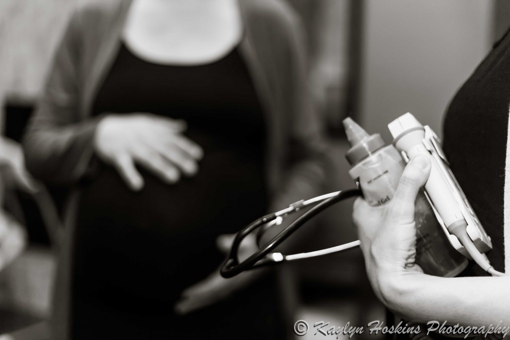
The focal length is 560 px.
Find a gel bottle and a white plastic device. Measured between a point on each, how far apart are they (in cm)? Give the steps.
Gel bottle: pixel (383, 188), depth ≈ 53.8 cm
White plastic device: pixel (440, 183), depth ≈ 51.6 cm
Offset across the image ≈ 4.8 cm
Depth offset = 53.8 - 51.6 = 2.2 cm
Total distance = √(offset across the image² + depth offset²) = √(4.8² + 2.2²) = 5.3 cm
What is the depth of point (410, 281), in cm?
49.7
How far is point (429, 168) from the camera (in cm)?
51.1
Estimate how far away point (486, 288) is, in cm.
47.6
